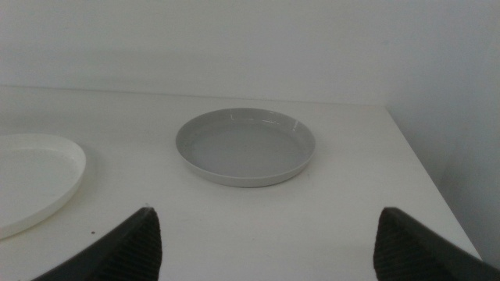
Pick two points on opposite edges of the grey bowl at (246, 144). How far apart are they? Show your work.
True span ≈ 17.8 cm
Edge pixels: (176, 147), (315, 147)
Span in the image = 315 - 176 = 139 px
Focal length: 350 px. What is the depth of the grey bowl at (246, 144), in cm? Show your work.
Distance from the camera = focal length * true span / span in the image = 350 * 17.8 / 139 = 44.8 cm
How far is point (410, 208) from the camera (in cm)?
38.6
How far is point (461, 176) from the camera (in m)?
0.61
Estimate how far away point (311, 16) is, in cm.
55.5
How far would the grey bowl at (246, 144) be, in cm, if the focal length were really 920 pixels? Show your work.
Distance from the camera = focal length * true span / span in the image = 920 * 17.8 / 139 = 117.8 cm
